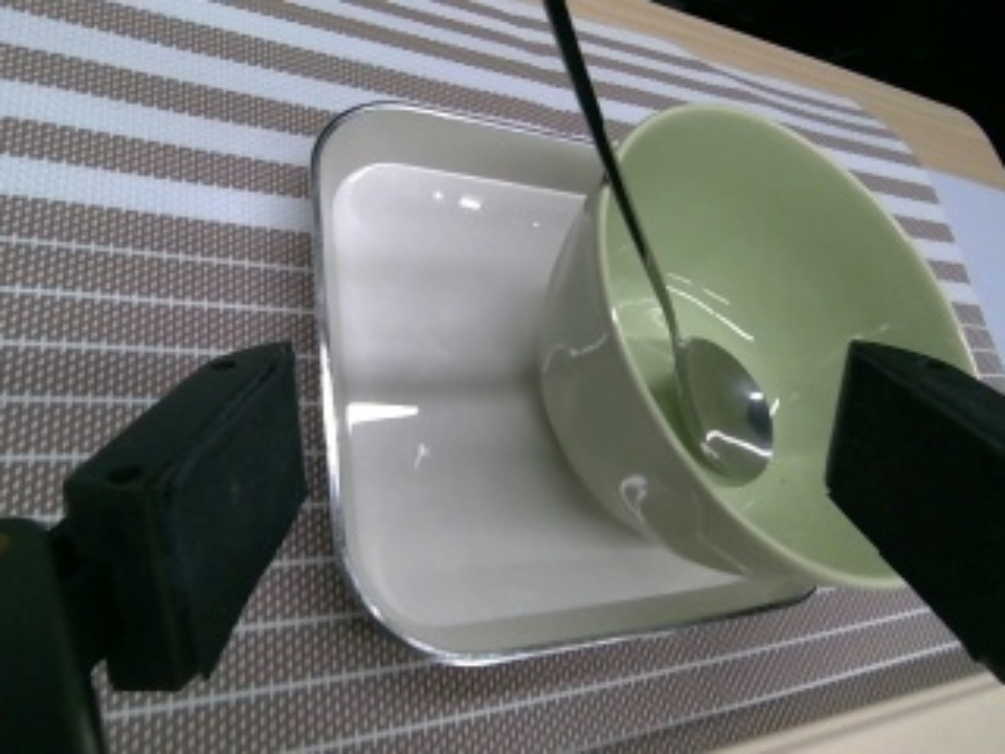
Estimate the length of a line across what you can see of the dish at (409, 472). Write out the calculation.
Actual size ≈ 15.4 cm
Edges: (343, 118), (608, 638)
Size in the image = √((608 - 343)² + (638 - 118)²) = 584 px
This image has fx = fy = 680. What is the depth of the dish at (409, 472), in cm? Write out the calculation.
Distance = focal length × actual size / size in the image = 680 × 15.4 / 584 = 17.9 cm
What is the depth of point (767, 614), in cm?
20.3
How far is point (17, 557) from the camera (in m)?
0.06
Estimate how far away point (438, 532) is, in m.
0.17
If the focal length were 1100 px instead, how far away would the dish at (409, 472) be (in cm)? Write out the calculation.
Distance = focal length × actual size / size in the image = 1100 × 15.4 / 584 = 29.0 cm
